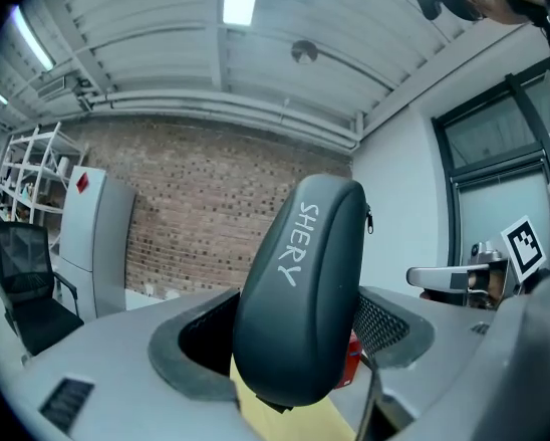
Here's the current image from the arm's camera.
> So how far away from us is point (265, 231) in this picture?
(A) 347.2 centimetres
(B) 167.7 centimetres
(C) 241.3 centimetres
B
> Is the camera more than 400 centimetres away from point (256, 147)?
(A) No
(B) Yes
A
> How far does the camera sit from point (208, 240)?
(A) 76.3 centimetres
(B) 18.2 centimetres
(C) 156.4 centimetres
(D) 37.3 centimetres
C
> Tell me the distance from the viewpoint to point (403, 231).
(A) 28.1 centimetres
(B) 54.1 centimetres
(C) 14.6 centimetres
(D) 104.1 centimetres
D
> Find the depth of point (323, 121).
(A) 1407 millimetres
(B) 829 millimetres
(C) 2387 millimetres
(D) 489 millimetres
A
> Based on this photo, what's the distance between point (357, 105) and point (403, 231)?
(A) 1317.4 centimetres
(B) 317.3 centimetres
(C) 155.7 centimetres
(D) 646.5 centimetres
C
